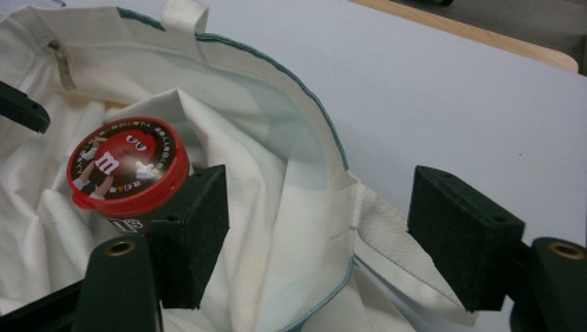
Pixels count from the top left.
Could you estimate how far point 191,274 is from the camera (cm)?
Approximately 6.8 cm.

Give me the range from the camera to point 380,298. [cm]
Roughly 19.2 cm.

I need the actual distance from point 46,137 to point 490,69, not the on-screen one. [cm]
About 45.2 cm.

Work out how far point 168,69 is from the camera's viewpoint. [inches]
The camera is 8.9 in from point 168,69.

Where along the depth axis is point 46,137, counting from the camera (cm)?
About 23.7 cm from the camera.

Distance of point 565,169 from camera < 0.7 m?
Yes

